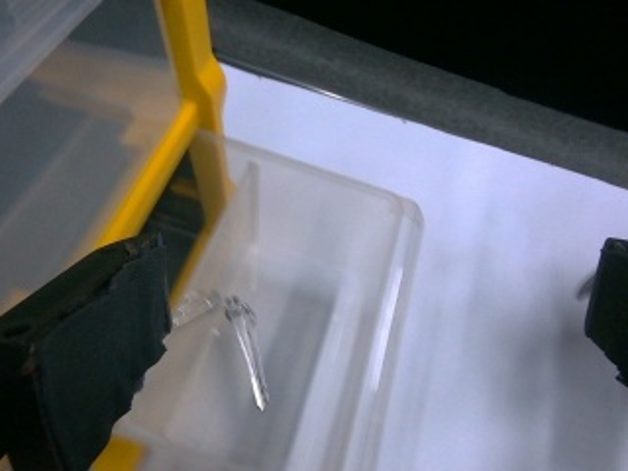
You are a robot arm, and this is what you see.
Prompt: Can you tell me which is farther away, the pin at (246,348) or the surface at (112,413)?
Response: pin at (246,348)

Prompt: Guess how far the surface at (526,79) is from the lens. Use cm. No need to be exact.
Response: 118

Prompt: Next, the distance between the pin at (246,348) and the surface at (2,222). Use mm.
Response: 164

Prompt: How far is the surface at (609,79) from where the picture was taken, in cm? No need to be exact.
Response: 110

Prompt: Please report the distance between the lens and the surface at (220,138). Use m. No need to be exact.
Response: 0.19

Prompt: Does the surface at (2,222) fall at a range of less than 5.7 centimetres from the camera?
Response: no

